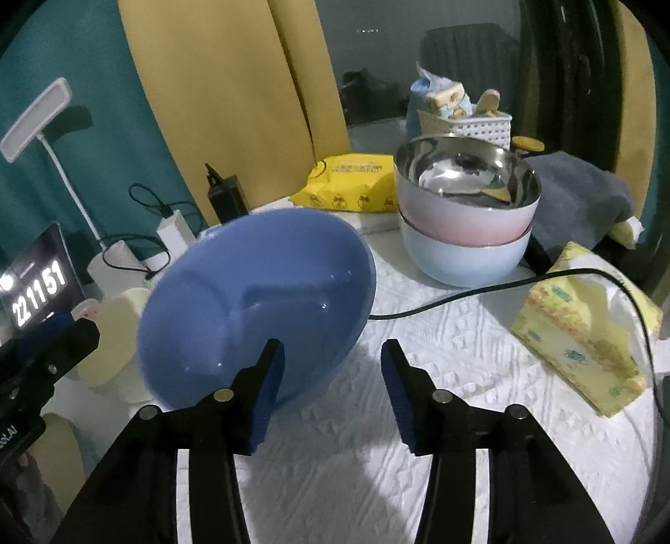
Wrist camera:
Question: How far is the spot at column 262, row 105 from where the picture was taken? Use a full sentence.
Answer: From the viewpoint of this photo, the spot at column 262, row 105 is 26.2 centimetres away.

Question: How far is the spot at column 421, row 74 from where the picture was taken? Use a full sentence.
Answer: From the viewpoint of this photo, the spot at column 421, row 74 is 26.7 centimetres away.

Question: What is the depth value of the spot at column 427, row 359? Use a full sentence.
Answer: The spot at column 427, row 359 lies at roughly 17.8 centimetres from the camera.

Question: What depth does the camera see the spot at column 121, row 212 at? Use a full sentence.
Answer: The distance from the camera to the spot at column 121, row 212 is 30.3 centimetres.

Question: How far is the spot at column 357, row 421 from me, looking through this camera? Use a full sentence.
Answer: In this image, the depth of the spot at column 357, row 421 is roughly 15.6 centimetres.

